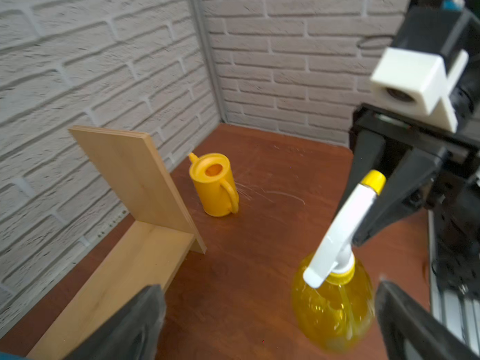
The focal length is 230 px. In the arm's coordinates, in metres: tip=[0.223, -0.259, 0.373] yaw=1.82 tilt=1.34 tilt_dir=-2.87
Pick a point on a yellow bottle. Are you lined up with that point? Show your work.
Yellow bottle: pixel (332, 307)
Going straight down, the gripper lands: below the image
Error right in the image: about 0.037 m
Error up in the image: about 0.030 m
Image right, in the arm's axes = (cos(yaw), sin(yaw)) = (cos(1.82), sin(1.82)) = (-0.247, 0.969)
Image up, in the arm's axes = (-sin(yaw), cos(yaw)) = (-0.969, -0.247)
Move = error right * image right + error up * image up = 0.037 * (-0.247, 0.969) + 0.030 * (-0.969, -0.247) = (-0.038, 0.028) m
Target = tip + move = (0.223, -0.259) + (-0.038, 0.028) = (0.185, -0.231) m
Distance to move = sqrt((-0.038)^2 + 0.028^2) = 0.047 m
Lined up (within 0.02 m)? 0.047 >= 0.02, so no
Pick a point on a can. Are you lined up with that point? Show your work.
Can: pixel (214, 186)
Going straight down, the gripper lands: below the image
Error right in the image: about -0.158 m
Error up in the image: about 0.323 m
Image right, in the arm's axes = (cos(yaw), sin(yaw)) = (cos(1.82), sin(1.82)) = (-0.247, 0.969)
Image up, in the arm's axes = (-sin(yaw), cos(yaw)) = (-0.969, -0.247)
Move = error right * image right + error up * image up = -0.158 * (-0.247, 0.969) + 0.323 * (-0.969, -0.247) = (-0.274, -0.233) m
Target = tip + move = (0.223, -0.259) + (-0.274, -0.233) = (-0.051, -0.492) m
Distance to move = sqrt((-0.274)^2 + (-0.233)^2) = 0.360 m
Lined up (within 0.02 m)? 0.360 >= 0.02, so no
